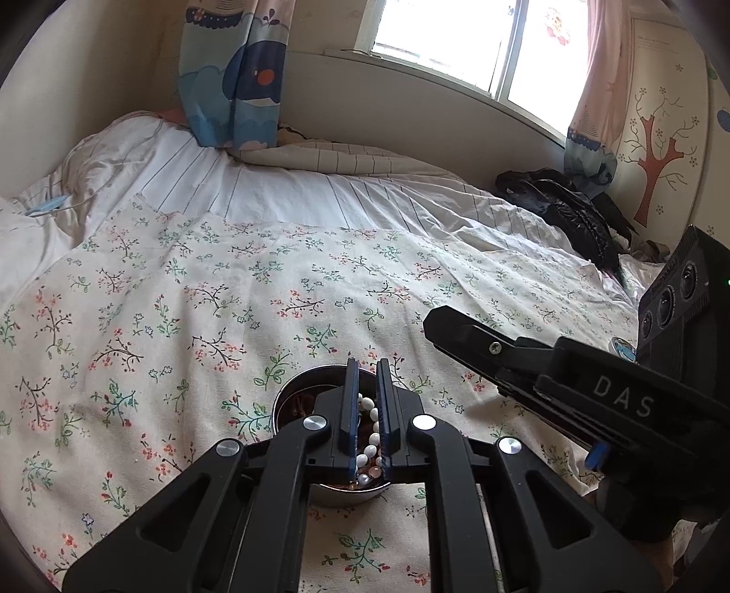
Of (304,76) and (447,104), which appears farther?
(447,104)

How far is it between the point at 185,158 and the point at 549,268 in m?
0.92

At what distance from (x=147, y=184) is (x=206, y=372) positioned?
1.459ft

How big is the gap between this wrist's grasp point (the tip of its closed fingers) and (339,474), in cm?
6.6

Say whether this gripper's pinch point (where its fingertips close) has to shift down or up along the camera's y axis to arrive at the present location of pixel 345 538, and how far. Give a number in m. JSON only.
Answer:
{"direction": "down", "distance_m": 0.124}

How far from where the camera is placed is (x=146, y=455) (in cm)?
13.3

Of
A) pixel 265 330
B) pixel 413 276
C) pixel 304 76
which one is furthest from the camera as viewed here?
pixel 304 76

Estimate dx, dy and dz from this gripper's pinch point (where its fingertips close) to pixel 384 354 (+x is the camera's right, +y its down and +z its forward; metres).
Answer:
(0.022, 0.023, 0.150)

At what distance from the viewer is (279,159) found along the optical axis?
71.4cm

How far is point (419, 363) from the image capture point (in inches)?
10.94

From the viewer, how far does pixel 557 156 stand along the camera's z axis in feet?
3.35

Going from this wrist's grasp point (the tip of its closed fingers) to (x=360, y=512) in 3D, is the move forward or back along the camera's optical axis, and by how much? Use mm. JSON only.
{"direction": "forward", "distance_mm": 24}

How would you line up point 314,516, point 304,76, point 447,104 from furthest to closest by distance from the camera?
point 447,104, point 304,76, point 314,516

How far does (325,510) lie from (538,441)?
0.667 ft

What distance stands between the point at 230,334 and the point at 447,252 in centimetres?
42.3

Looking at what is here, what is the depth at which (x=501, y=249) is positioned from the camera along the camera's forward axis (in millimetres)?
593

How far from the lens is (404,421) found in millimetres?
85

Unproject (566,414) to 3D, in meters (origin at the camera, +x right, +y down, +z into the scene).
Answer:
(0.064, 0.036, 0.065)

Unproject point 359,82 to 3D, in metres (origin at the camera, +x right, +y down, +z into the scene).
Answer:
(-0.010, -0.754, 0.780)

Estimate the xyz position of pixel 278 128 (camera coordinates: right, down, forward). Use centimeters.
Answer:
(-28.1, -56.7, 79.7)

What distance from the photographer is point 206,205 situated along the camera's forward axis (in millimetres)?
462

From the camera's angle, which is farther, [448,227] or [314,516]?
[448,227]

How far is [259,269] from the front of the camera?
0.34m

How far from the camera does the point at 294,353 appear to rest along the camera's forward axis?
0.821ft

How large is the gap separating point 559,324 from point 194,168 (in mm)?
801

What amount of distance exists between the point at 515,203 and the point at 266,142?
844 millimetres
